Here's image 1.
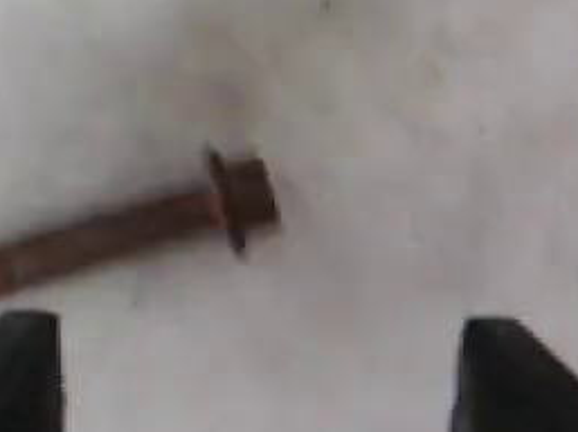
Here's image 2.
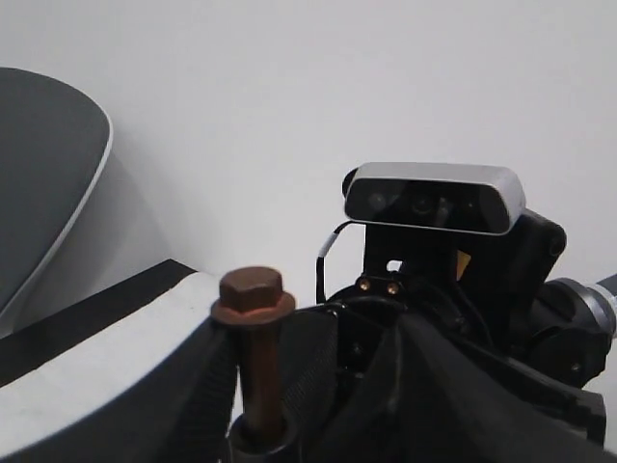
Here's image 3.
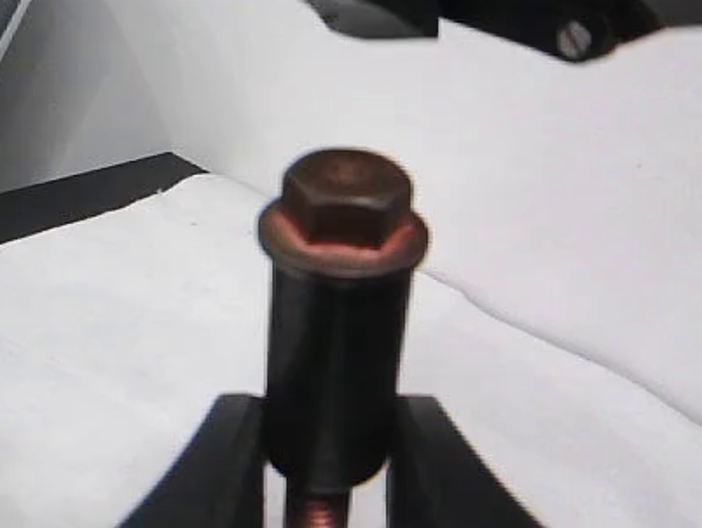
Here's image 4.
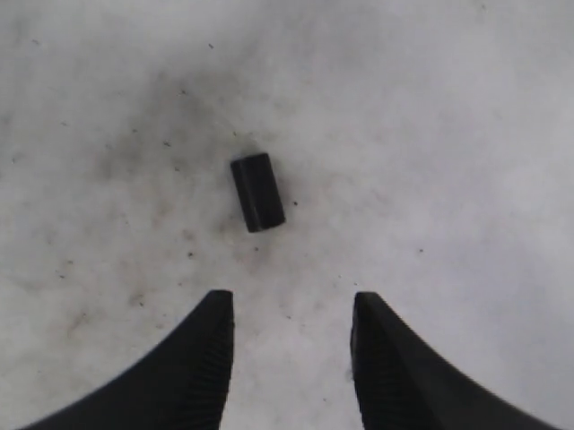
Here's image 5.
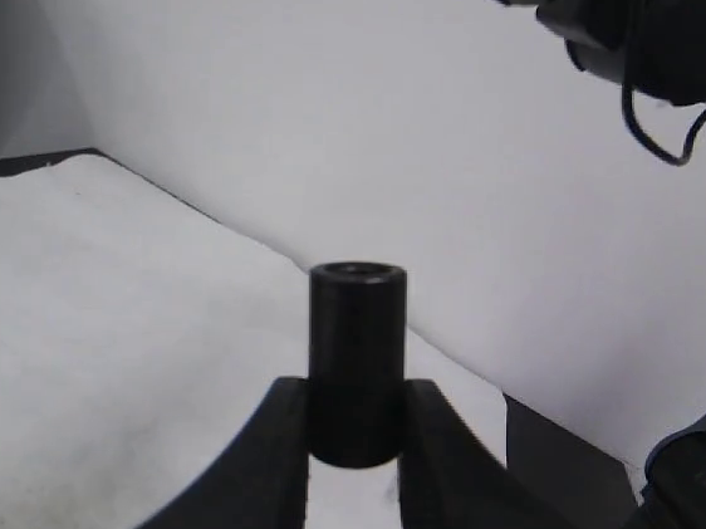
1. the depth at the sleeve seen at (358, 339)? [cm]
About 10.7 cm
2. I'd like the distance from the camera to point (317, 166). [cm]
About 72.8 cm
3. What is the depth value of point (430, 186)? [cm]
About 69.8 cm
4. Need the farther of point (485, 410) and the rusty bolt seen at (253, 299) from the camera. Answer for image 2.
The rusty bolt seen at (253, 299)
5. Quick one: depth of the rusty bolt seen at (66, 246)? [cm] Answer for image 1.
About 19.3 cm
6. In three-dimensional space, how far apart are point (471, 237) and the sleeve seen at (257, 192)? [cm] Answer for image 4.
About 12.1 cm
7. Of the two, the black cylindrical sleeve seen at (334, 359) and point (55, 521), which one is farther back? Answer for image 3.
Point (55, 521)
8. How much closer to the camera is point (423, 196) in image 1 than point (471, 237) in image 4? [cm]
3.6 cm
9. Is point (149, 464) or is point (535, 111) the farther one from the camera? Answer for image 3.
Point (535, 111)
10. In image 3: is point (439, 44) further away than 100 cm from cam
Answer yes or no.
No
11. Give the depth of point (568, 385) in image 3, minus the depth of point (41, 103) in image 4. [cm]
54.5 cm
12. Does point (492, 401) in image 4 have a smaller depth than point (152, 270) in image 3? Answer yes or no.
Yes
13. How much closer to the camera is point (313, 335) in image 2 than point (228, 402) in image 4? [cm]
2.7 cm
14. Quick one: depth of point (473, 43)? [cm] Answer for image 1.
About 20.3 cm
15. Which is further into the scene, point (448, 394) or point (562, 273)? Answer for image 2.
Point (562, 273)
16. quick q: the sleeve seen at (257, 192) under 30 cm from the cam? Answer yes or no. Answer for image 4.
Yes
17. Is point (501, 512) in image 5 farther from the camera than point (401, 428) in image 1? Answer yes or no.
No
